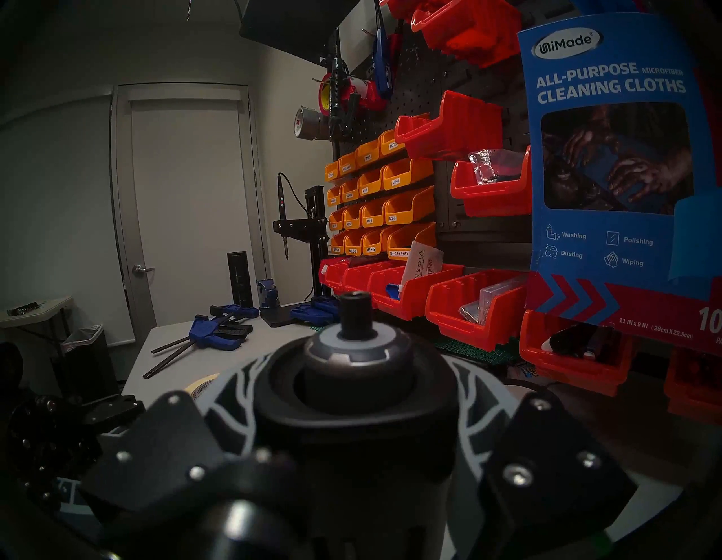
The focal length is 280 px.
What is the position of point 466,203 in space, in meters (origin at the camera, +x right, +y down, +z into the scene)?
(0.140, -0.095, 0.342)

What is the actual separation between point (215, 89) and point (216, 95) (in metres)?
0.058

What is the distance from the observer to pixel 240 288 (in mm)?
823

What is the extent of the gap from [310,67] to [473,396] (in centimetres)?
157.5

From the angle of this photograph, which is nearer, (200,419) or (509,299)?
(200,419)

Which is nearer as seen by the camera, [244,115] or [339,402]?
[339,402]

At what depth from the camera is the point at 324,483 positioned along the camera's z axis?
0.066 metres

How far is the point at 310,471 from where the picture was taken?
66mm

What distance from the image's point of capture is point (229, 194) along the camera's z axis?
2.211 metres

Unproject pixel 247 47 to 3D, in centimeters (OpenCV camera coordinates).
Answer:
(-96.5, -203.3, 208.8)

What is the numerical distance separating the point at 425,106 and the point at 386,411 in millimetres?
654

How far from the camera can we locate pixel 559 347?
24.0cm

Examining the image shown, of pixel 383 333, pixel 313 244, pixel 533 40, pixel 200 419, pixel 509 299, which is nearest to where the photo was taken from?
pixel 200 419

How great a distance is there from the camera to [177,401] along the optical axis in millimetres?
66

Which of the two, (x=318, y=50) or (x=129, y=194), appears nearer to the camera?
(x=318, y=50)

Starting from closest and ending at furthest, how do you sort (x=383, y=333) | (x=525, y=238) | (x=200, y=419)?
1. (x=200, y=419)
2. (x=383, y=333)
3. (x=525, y=238)

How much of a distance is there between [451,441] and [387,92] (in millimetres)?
598

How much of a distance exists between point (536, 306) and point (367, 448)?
22.6cm

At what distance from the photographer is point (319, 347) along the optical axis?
7.9 centimetres

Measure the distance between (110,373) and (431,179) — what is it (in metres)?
2.409

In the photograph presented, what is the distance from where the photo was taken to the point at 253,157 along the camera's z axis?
89.19 inches

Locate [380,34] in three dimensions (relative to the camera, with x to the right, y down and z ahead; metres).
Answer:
(0.047, -0.481, 0.476)

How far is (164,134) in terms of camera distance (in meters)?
1.909
